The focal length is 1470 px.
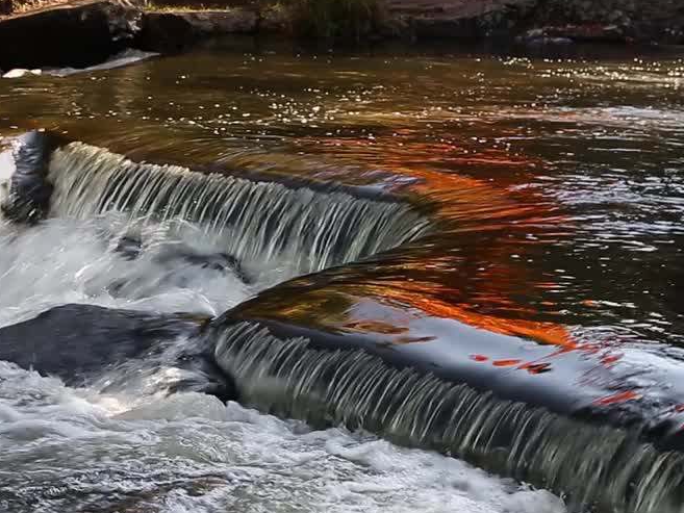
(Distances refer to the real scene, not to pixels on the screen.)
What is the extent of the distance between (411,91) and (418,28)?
1009 centimetres

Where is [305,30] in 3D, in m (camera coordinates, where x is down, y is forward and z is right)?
(-3.64, 23.93, -0.59)

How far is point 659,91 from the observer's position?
1514 cm

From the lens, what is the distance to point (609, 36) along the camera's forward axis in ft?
82.2

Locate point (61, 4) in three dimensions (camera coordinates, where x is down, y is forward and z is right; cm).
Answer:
(-350, 2032, -388)

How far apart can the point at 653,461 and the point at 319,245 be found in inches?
149

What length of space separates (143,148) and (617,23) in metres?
17.1

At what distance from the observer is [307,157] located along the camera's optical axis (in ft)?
31.0

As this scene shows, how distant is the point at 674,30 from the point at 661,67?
22.9ft

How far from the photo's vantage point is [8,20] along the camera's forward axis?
19.7 metres

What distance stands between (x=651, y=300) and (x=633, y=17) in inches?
806

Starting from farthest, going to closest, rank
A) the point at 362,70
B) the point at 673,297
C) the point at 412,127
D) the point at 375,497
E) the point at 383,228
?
1. the point at 362,70
2. the point at 412,127
3. the point at 383,228
4. the point at 673,297
5. the point at 375,497

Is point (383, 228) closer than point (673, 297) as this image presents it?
No

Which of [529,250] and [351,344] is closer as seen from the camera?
[351,344]

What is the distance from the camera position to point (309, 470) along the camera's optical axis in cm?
534

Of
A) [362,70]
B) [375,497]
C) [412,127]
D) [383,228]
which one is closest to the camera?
[375,497]

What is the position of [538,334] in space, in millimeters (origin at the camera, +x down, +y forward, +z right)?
(301, 5739, 753)

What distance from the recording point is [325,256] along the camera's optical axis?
8.26 meters

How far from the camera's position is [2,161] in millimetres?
10333

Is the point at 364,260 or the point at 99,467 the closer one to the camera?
the point at 99,467

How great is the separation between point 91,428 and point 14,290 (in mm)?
3266

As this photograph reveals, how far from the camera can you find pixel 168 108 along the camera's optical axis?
1271 centimetres

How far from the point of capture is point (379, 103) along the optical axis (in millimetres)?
13200
